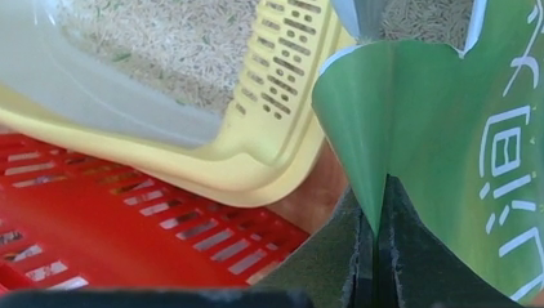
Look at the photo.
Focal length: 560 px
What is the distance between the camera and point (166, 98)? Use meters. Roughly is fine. approximately 0.52 meters
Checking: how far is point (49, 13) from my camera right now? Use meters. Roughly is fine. approximately 0.57 meters
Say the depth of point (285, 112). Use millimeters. approximately 357 millimeters
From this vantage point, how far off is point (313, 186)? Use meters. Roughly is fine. approximately 0.47 meters
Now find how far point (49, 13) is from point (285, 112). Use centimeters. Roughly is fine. approximately 32 centimeters
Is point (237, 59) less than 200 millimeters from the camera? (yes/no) no
